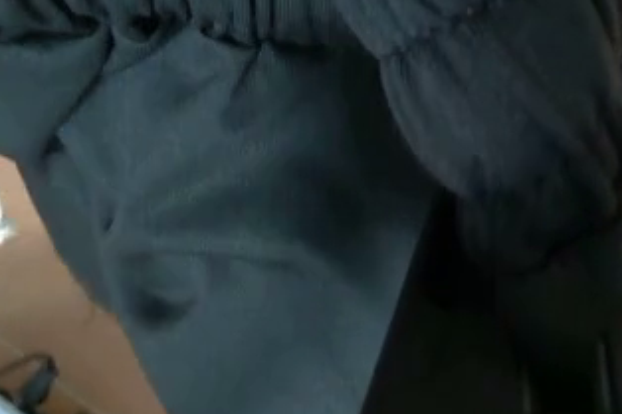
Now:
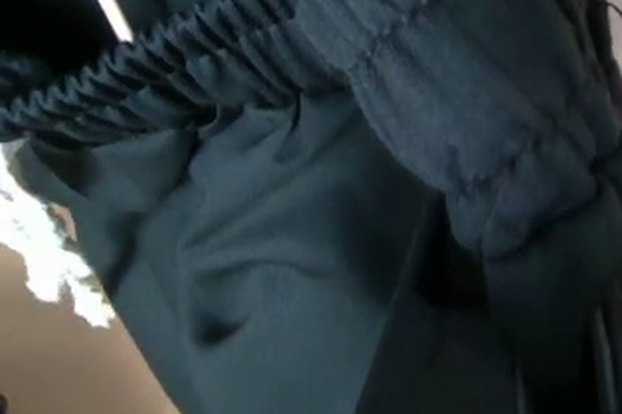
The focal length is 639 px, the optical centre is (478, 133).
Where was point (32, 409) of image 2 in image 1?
[86, 355]
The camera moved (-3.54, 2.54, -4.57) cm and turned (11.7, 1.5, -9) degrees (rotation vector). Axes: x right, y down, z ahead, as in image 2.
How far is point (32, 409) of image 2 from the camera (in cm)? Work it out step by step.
Same point in image 1: (86, 355)
Lens distortion: too large to triangulate
Depth ~ 91.7 cm
